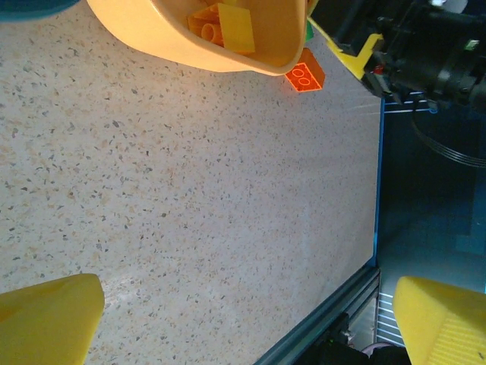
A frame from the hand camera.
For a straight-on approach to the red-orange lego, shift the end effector 0.065m right and 0.028m up.
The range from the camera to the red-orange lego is 0.332m.
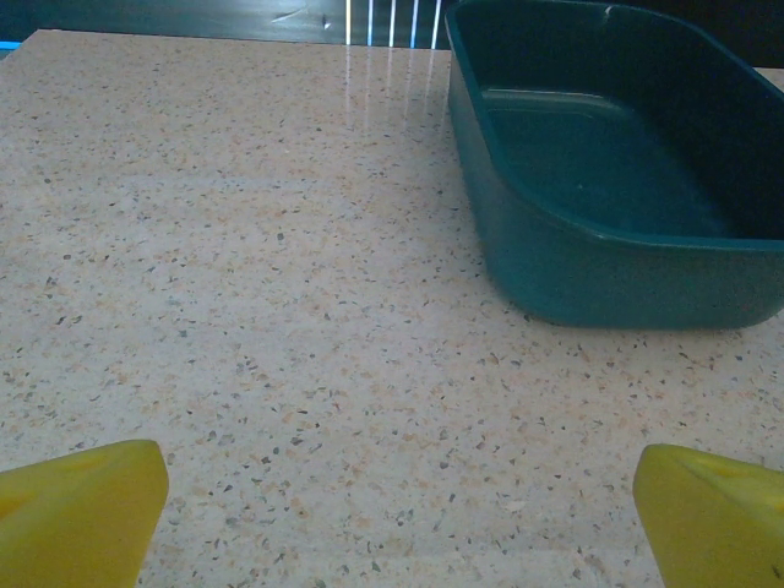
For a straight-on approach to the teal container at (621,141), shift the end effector 0.151m right and 0.018m up.
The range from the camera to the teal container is 0.323m.
